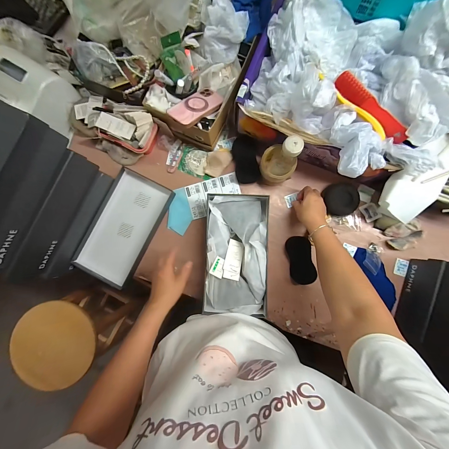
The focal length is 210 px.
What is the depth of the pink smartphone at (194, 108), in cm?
52.0
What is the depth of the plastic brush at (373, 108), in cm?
44.5
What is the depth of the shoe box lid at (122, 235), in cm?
60.0
